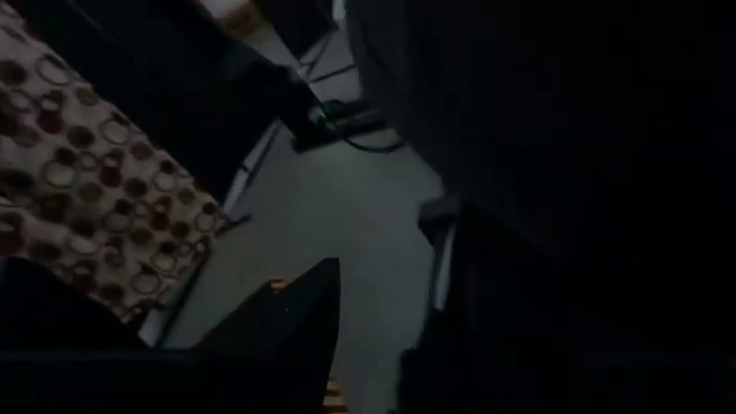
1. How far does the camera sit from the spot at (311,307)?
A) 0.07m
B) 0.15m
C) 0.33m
A) 0.07m
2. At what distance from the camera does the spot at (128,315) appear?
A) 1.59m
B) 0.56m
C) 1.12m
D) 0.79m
A) 1.59m
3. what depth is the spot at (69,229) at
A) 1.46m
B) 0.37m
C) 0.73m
A) 1.46m
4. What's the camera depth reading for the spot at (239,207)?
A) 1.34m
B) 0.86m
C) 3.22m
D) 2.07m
D) 2.07m
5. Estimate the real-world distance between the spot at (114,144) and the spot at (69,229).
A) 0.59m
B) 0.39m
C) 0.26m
B) 0.39m
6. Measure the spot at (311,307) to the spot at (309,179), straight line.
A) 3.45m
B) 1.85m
B) 1.85m
